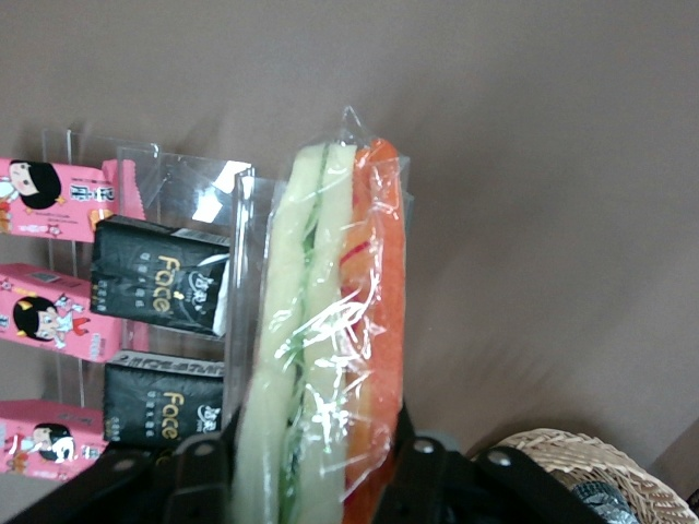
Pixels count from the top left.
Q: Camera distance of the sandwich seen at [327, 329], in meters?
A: Close to 0.131 meters.
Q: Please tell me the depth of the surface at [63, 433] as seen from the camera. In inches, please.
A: 12.2 inches.
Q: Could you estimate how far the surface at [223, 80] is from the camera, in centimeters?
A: The surface at [223, 80] sits about 30.8 centimeters away.
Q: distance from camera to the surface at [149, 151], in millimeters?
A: I'd say 316 millimeters.
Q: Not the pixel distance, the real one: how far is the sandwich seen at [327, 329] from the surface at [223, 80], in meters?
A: About 0.252 meters, straight-line.
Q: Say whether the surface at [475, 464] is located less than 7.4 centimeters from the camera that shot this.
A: no
